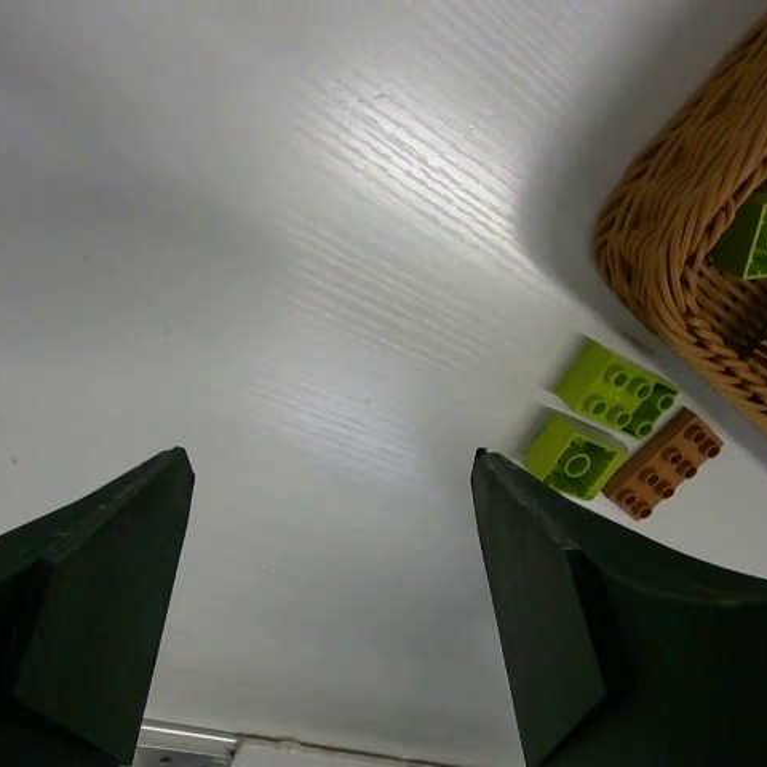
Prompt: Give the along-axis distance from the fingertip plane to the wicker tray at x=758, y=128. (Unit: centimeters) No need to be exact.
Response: Around 11 cm forward.

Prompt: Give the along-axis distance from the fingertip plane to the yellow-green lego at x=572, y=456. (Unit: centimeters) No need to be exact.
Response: Around 8 cm forward.

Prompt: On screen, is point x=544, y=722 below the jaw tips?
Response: Yes.

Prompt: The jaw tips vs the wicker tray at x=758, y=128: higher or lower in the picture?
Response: In the picture, the jaw tips appear lower than the wicker tray at x=758, y=128.

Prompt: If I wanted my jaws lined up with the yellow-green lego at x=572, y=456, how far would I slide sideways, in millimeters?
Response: Roughly 110 mm right for the yellow-green lego at x=572, y=456.

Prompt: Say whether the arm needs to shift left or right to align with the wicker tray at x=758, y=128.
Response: Hmm, right.

